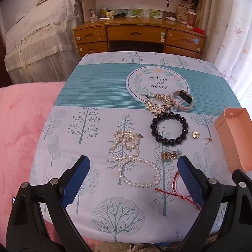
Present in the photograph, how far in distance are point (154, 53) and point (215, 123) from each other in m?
0.410

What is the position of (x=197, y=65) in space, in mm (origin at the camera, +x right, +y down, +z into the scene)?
(321, -274, 419)

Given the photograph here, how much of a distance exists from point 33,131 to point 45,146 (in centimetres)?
29.8

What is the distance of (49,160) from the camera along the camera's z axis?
241mm

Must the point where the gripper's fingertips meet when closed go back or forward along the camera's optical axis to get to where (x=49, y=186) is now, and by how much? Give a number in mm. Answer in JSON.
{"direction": "back", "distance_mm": 66}

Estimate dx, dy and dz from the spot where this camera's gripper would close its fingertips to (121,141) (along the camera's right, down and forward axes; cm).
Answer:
(-1.9, 0.3, 12.8)

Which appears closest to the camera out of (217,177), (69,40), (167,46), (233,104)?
(217,177)

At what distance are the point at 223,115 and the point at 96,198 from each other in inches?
13.57

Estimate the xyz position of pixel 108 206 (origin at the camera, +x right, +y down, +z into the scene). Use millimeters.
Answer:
(-36, 156, 189)

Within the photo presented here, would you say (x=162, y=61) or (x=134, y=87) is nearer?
(x=134, y=87)

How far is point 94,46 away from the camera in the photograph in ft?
3.001

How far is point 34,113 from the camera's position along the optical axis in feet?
1.639

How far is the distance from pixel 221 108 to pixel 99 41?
1073 mm

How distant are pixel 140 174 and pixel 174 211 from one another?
0.354 ft

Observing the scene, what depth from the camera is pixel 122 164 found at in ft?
0.746

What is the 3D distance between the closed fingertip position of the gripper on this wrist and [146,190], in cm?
12.2

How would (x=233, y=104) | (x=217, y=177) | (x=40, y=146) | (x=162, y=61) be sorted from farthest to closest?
(x=162, y=61) > (x=233, y=104) > (x=40, y=146) > (x=217, y=177)

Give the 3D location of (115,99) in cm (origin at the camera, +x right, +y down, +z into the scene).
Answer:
(-3.0, -7.2, 32.4)

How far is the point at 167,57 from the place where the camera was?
17.67 inches

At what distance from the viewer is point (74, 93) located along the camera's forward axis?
1.160 feet

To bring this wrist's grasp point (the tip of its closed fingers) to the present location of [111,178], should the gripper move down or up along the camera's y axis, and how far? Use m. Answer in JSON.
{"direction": "down", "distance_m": 0.074}

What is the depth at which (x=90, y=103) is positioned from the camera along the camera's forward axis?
32.3cm

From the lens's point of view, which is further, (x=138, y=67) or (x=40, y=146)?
(x=138, y=67)

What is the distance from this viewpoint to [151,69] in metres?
0.396

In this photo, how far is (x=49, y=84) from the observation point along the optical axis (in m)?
0.613

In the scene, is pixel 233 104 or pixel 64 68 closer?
pixel 233 104

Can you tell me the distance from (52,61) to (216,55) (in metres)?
1.508
